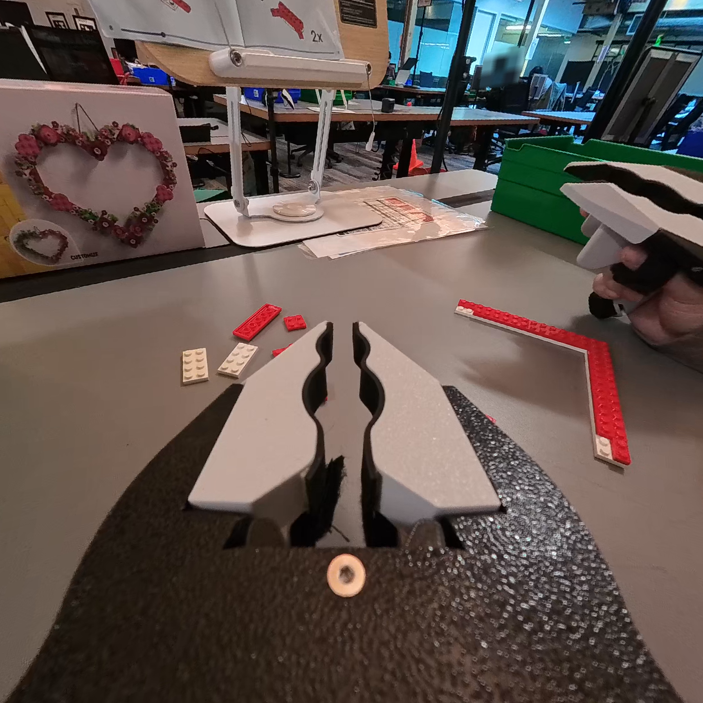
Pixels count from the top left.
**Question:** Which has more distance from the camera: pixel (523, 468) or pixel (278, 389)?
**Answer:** Pixel (278, 389)

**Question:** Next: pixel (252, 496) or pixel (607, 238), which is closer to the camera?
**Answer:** Pixel (252, 496)

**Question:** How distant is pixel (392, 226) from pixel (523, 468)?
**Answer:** 17.5 inches

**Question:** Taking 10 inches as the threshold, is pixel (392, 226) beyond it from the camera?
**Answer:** Yes

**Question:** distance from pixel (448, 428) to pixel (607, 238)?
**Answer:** 10.0 inches

